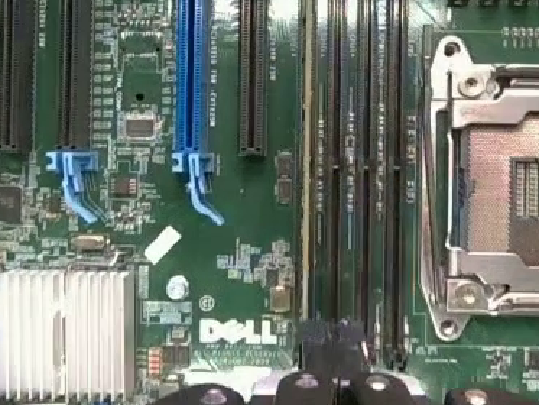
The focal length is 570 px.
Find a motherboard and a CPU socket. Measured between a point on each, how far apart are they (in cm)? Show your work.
Motherboard: at (243, 80), depth ≈ 19.0 cm
CPU socket: at (532, 148), depth ≈ 19.1 cm
Gap in the image plane ≈ 10.0 cm
Depth gap = 19.1 - 19.0 = 0.1 cm
Total distance = sqrt(gap in the image plane^2 + depth gap^2) = sqrt(10.0^2 + 0.1^2) = 10.0 cm
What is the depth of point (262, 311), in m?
0.195
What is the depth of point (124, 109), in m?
0.197
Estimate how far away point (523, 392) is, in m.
0.193
